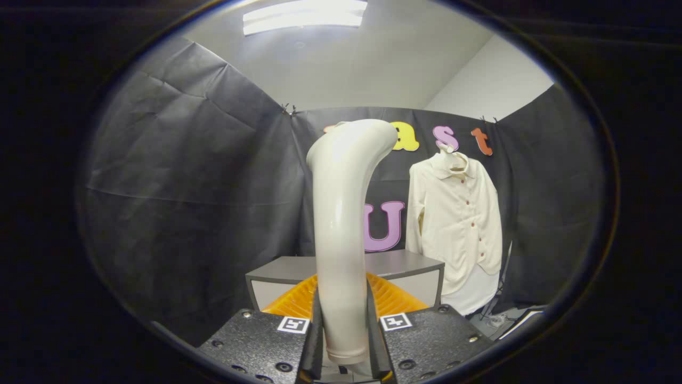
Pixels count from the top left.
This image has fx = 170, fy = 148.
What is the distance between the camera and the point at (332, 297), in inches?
Close to 3.7 in.

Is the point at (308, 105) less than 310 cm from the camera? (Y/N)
Y

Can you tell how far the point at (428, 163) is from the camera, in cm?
Looks like 62.8 cm.

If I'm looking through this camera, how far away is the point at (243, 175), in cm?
Estimated at 58.2 cm.

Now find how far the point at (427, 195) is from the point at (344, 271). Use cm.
Around 56.2 cm.

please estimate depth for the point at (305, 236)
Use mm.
The depth is 815 mm.

